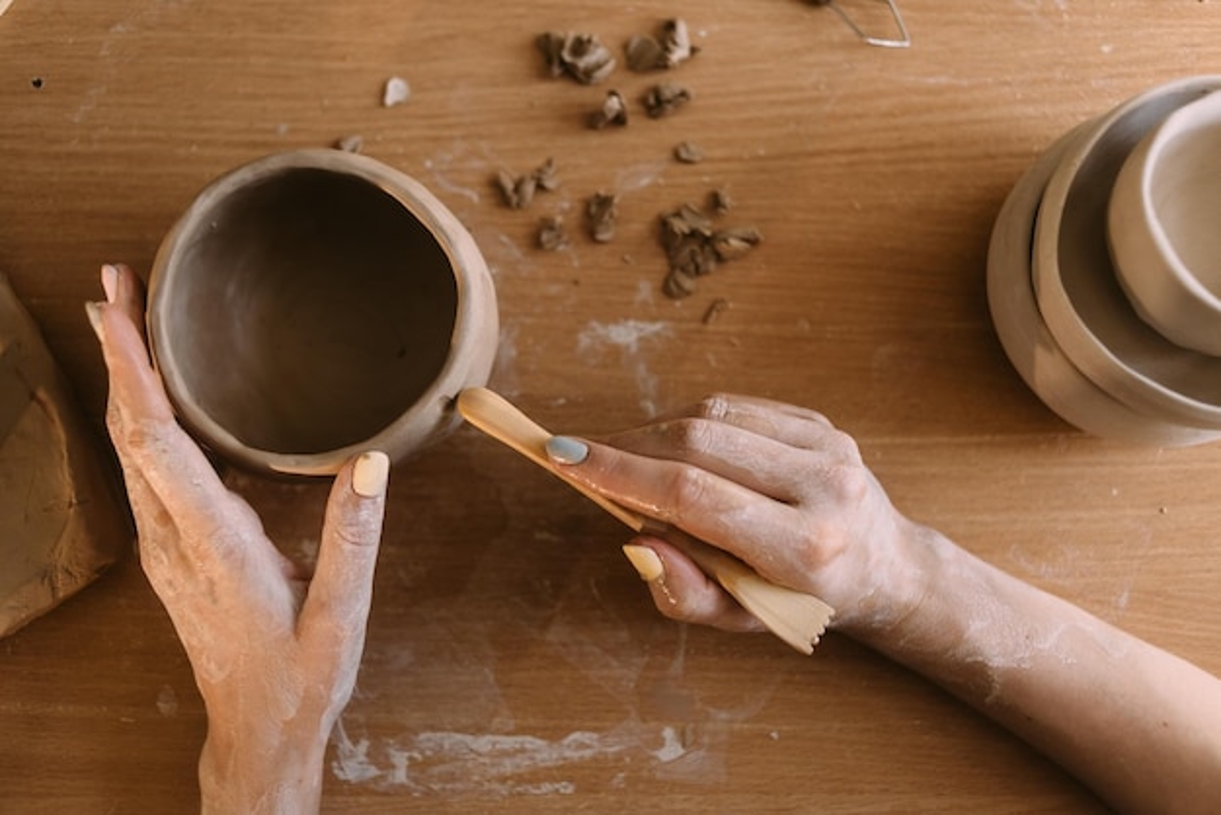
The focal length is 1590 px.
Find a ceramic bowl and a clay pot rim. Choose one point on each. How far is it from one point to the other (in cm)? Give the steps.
Ceramic bowl: at (320, 314), depth ≈ 68.0 cm
Clay pot rim: at (459, 336), depth ≈ 59.6 cm
Gap across the image ≈ 6.8 cm
Depth gap = 68.0 − 59.6 = 8.4 cm
Distance = √(gap across the image² + depth gap²) = √(6.8² + 8.4²) = 10.8 cm
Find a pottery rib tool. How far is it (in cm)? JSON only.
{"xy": [712, 560], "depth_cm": 61.0}
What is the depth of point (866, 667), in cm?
67.9
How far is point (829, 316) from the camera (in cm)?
68.8
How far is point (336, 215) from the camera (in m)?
0.661
